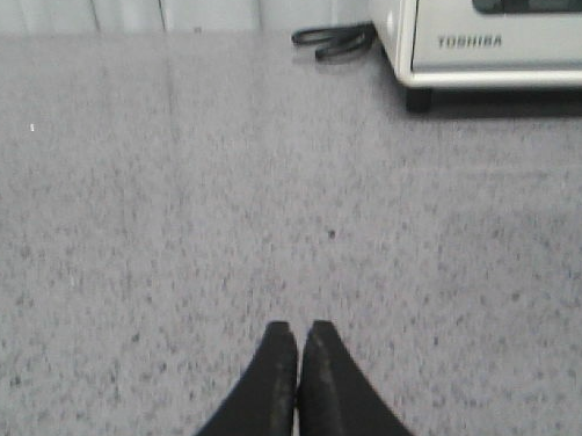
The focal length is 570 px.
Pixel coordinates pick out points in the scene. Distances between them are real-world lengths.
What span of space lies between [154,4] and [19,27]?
0.15m

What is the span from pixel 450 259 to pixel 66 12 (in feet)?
1.75

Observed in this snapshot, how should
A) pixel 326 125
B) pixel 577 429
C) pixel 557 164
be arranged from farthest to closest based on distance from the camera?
pixel 326 125 > pixel 557 164 > pixel 577 429

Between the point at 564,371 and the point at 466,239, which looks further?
the point at 466,239

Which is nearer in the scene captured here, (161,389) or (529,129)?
(161,389)

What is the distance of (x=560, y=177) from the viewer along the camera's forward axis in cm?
31.3

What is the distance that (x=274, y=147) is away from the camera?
14.22 inches

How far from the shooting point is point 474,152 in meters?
0.34

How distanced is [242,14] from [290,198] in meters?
0.38

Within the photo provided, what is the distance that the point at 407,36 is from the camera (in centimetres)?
36.3

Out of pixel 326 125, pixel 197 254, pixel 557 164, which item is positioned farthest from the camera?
pixel 326 125

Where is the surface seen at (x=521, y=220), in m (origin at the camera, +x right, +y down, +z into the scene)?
(0.112, 0.001, 0.278)

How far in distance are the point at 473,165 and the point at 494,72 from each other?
0.223ft

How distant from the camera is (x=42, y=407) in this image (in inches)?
7.51

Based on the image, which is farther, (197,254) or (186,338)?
(197,254)

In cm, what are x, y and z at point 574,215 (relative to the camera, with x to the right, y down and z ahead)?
(14.0, -0.2, 28.1)

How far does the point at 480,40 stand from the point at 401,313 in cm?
21.5

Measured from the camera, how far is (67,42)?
1.941 ft

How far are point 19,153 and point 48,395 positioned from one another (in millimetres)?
214

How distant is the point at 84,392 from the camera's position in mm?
195

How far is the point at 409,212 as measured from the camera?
288 millimetres

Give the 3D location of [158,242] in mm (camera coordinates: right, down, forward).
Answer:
(-63, 12, 271)

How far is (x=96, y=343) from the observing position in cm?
21.5
